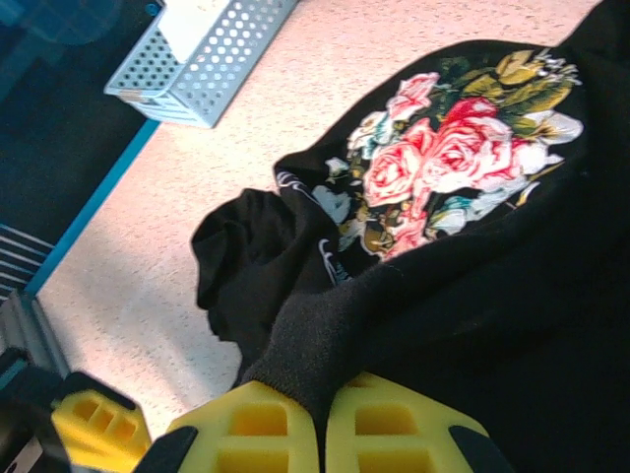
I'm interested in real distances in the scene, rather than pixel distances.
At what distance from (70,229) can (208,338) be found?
0.45 meters

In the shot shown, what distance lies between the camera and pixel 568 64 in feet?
0.80

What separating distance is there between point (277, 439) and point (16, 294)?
2.480 ft

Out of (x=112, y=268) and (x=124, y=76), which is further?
(x=124, y=76)

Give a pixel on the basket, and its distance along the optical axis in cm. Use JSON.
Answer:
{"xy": [202, 64], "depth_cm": 48.7}

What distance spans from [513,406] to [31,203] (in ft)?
2.37

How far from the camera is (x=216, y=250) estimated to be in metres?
0.33

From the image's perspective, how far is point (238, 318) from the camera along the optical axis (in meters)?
0.31

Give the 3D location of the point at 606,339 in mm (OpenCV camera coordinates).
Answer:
(140, 48, 184)

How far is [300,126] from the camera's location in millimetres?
432

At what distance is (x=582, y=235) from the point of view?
0.645ft

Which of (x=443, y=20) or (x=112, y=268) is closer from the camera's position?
(x=443, y=20)

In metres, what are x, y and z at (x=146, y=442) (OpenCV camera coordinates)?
(-0.092, 0.109, 0.206)

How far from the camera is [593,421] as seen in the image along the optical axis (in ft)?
0.56

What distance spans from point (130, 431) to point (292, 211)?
18.0cm

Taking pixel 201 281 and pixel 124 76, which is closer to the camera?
pixel 201 281

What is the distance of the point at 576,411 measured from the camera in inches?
6.77

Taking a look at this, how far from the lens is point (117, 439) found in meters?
0.20
